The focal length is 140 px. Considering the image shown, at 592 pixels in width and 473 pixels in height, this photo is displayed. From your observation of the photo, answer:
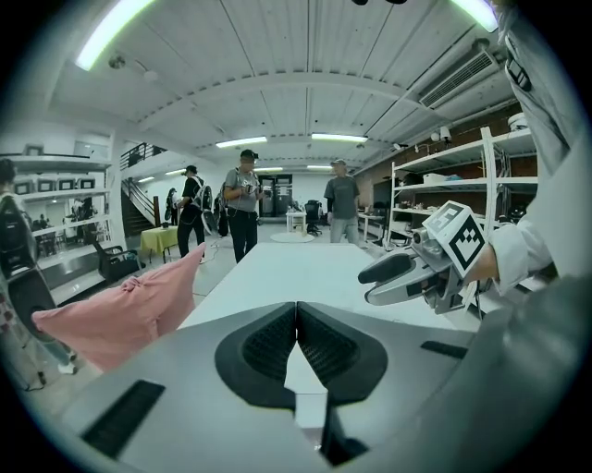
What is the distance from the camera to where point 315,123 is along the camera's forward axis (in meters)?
2.807

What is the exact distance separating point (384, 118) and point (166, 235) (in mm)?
4906

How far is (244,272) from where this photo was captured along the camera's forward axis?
491mm

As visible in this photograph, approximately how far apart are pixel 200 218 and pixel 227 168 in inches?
135.99

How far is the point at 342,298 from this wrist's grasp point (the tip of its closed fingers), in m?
0.313

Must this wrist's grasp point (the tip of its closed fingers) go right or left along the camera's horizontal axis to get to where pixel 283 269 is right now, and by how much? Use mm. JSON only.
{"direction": "left", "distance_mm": 57}

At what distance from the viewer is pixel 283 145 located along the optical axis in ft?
13.022

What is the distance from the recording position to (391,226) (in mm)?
2856

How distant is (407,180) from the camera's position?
7.749ft

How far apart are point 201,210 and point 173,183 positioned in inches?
189.18

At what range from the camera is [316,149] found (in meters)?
4.228

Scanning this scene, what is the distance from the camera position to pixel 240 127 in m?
2.835

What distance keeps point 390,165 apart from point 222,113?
464.1 cm

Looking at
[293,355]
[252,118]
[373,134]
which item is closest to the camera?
[293,355]

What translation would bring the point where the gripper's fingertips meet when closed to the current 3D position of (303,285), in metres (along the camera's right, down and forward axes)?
(0.016, 0.116, 0.322)

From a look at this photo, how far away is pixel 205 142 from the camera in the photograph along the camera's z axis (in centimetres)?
328.1

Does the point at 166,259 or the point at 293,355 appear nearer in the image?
the point at 293,355

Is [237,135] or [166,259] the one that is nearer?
[166,259]

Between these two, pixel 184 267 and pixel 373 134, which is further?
pixel 373 134

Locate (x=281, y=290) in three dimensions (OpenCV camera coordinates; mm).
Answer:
(-43, 174, 404)

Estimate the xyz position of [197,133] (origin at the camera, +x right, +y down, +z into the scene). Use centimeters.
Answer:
(-248.3, -250.6, 268.9)

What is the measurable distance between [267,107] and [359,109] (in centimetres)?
179.4

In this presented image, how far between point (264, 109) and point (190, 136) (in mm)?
2187

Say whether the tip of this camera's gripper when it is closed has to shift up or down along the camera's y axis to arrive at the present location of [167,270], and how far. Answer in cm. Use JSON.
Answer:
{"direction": "down", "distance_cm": 6.1}

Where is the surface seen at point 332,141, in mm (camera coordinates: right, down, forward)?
(1054, -2649, 3631)

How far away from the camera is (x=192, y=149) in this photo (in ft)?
11.178

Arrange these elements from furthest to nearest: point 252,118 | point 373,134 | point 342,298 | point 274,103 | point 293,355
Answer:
point 373,134 → point 252,118 → point 274,103 → point 342,298 → point 293,355
